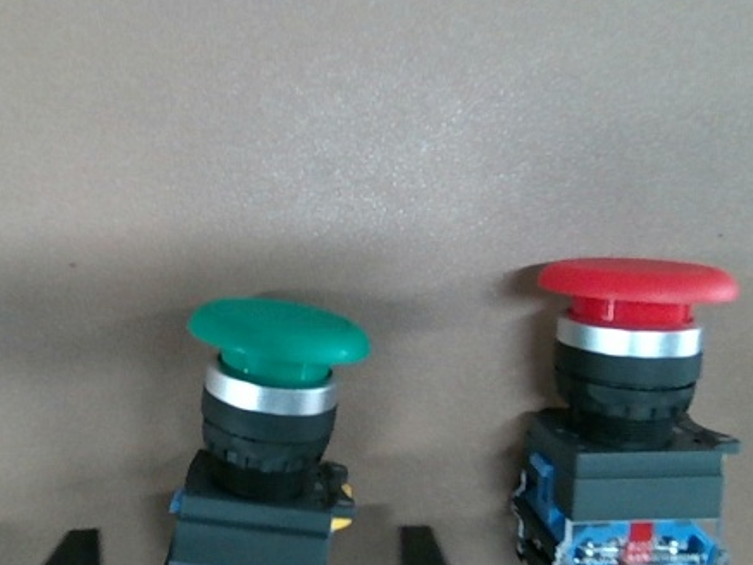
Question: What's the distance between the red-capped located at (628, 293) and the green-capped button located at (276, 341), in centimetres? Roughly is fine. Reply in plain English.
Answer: The red-capped located at (628, 293) and the green-capped button located at (276, 341) are 7 cm apart.

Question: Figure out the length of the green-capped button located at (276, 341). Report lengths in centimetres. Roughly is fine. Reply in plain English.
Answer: The longest side of the green-capped button located at (276, 341) is approximately 4 cm.

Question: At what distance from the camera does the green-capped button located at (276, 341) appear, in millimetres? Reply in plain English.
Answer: The camera sees the green-capped button located at (276, 341) at a depth of 133 mm.

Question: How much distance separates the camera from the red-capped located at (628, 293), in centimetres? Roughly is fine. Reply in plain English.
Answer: The estimated depth of the red-capped located at (628, 293) from the camera is 13 cm.

